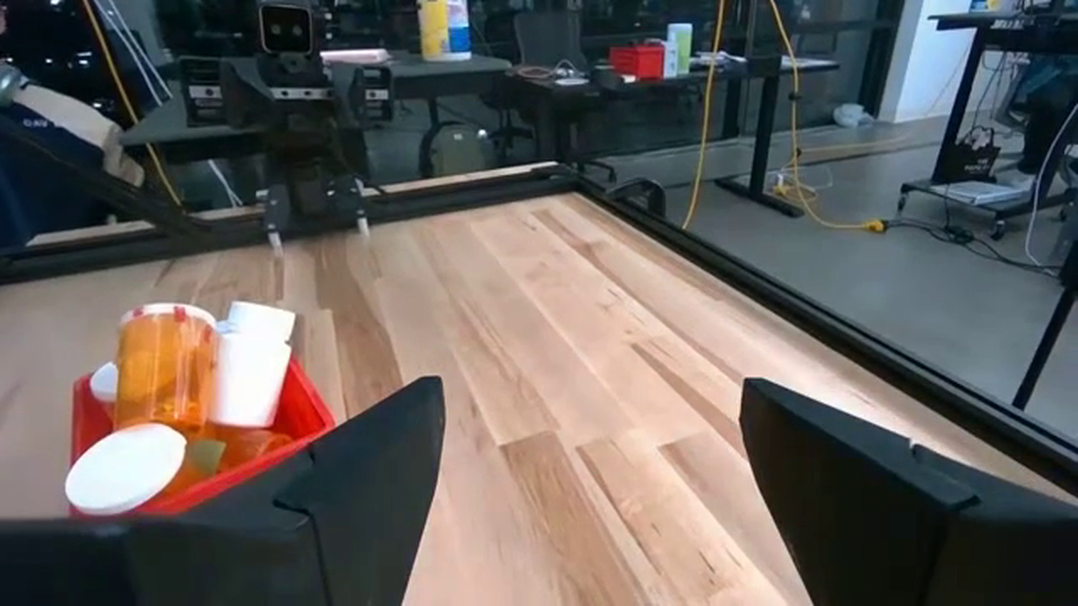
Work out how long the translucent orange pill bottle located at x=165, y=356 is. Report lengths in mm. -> 62 mm.
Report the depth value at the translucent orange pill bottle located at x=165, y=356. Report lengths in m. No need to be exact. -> 0.28 m.
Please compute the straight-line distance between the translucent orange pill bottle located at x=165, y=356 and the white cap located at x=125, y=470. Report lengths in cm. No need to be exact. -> 6 cm.
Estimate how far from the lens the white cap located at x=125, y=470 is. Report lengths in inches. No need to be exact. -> 10 in.
